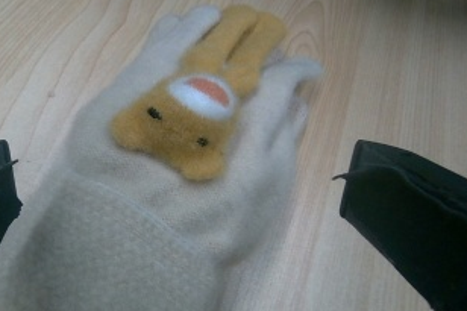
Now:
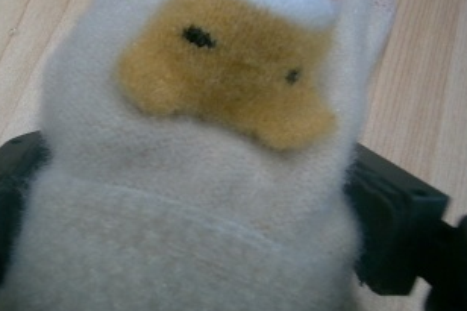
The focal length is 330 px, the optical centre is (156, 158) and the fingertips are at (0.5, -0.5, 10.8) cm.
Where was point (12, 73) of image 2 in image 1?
[51, 121]
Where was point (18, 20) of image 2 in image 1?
[54, 86]
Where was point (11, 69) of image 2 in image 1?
[49, 119]
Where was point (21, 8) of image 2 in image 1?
[56, 78]
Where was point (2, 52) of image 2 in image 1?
[42, 108]
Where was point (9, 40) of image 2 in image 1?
[48, 99]
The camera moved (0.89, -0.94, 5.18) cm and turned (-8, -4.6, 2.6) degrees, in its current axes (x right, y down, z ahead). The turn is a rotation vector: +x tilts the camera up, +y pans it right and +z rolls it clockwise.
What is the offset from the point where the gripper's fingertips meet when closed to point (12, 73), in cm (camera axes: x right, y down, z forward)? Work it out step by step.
Same point in image 1: (51, 121)
Lens distortion: small
Corrected for the turn = (51, 121) rotated by (8, 4.6, -2.6) degrees = (75, 79)
Shift in x = 75 - 12 = 63 px
Pixels from centre = 75 - 156 = -81 px
Depth = (focal length * move right - pixels from centre * move ahead) / shift = (330 * 0.89 - (-81) * 5.18) / 63 = (293.7 - (-419.58)) / 63 = 713.28 / 63 = 11.3 cm
Right of the camera = (x - centre x) * depth / focal length = (12 - 156) * 11.3 / 330 = -4.9 cm
Down from the camera = (y - centre y) * depth / focal length = (73 - 158) * 11.3 / 330 = -2.9 cm
From the fingertips = (right, down, depth) - fingertips = (-4.9, -2.9, 11.3) - (0.5, -0.5, 10.8) = (-5.4, -2.4, 0.5) cm
Between the fingers? no
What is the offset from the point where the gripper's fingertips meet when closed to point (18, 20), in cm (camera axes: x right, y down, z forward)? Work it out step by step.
Same point in image 1: (54, 86)
Lens distortion: small
Corrected for the turn = (54, 86) rotated by (8, 4.6, -2.6) degrees = (75, 42)
Shift in x = 75 - 18 = 57 px
Pixels from centre = 75 - 156 = -81 px
Depth = (focal length * move right - pixels from centre * move ahead) / shift = (330 * 0.89 - (-81) * 5.18) / 57 = (293.7 - (-419.58)) / 57 = 713.28 / 57 = 12.5 cm
Right of the camera = (x - centre x) * depth / focal length = (18 - 156) * 12.5 / 330 = -5.2 cm
Down from the camera = (y - centre y) * depth / focal length = (20 - 158) * 12.5 / 330 = -5.2 cm
From the fingertips = (right, down, depth) - fingertips = (-5.2, -5.2, 12.5) - (0.5, -0.5, 10.8) = (-5.7, -4.7, 1.7) cm
Between the fingers? no
